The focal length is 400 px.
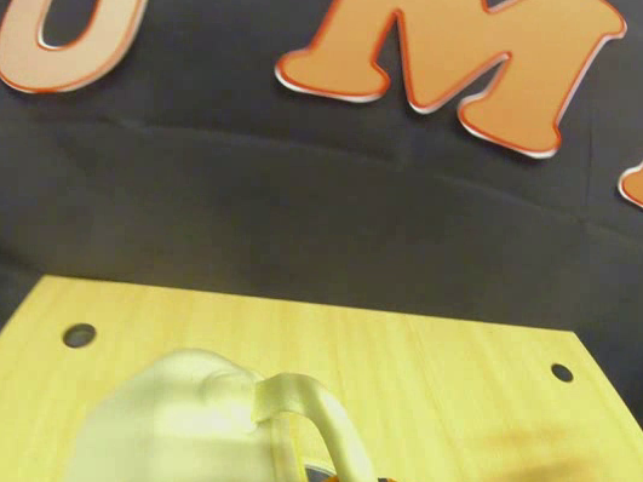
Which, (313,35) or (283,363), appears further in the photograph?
(283,363)

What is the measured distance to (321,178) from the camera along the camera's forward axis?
20.25 inches

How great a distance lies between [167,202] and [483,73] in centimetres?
45.4

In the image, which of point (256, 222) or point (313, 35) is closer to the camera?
point (313, 35)

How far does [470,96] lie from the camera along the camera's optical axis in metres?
0.422

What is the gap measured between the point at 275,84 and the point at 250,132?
0.078 metres

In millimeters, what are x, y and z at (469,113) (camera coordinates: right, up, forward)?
(174, 189, 437)

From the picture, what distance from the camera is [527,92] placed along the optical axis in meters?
0.408

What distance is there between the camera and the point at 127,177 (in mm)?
502

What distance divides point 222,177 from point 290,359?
318 mm

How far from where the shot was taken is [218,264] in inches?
23.77

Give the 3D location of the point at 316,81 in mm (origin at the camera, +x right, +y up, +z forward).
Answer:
(-10, 214, 422)

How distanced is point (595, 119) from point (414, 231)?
33.7cm

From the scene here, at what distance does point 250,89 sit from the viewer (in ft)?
1.409

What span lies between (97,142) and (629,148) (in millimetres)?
759

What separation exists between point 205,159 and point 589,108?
0.515 meters

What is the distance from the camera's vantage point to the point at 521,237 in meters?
0.562

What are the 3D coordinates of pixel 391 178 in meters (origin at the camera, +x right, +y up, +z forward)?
(0.091, 0.097, 0.511)

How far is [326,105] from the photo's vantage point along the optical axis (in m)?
0.445

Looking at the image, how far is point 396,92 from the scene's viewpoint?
42.9cm
